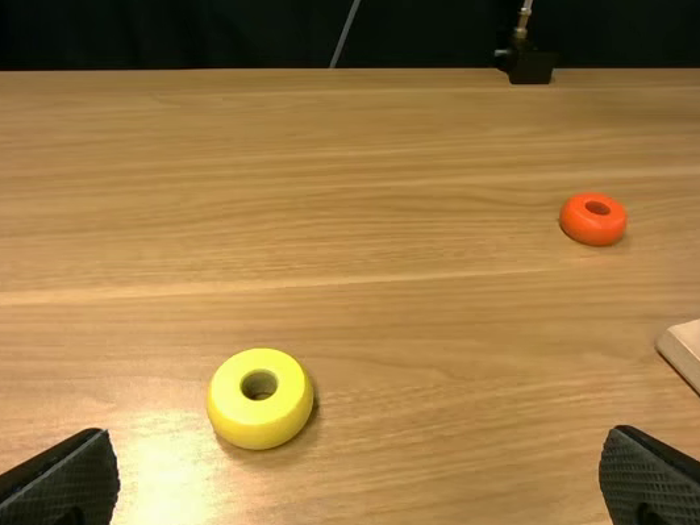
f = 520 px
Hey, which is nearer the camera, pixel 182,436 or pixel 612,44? pixel 182,436
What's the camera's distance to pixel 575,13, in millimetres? 594 millimetres
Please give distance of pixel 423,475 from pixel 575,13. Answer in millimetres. 579 millimetres
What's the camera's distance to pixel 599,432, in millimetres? 239 millimetres
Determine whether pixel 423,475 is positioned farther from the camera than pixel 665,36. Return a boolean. false
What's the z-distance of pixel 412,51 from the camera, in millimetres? 590 millimetres
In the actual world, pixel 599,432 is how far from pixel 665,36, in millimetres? 585 millimetres
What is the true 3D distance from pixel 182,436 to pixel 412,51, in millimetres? 502 millimetres
